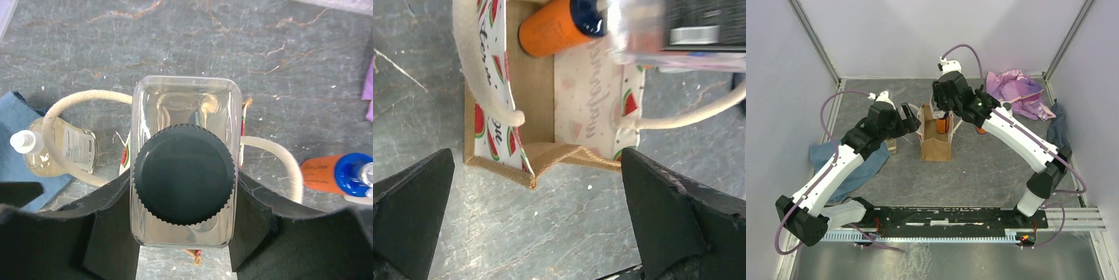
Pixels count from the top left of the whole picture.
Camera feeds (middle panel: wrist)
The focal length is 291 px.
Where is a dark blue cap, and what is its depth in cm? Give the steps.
Position in the image: (583, 8)
Edge pixels: (570, 11), (596, 8)
Size in the image = √((596 - 570)² + (11 - 8)²) = 26 px
Actual size ≈ 2.4 cm
Distance = focal length × actual size / size in the image = 291 × 2.4 / 26 = 26.9 cm
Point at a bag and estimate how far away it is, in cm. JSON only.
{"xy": [584, 155], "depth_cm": 25.9}
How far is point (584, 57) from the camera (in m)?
0.37
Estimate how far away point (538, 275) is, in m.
0.41
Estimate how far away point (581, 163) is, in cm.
27.0
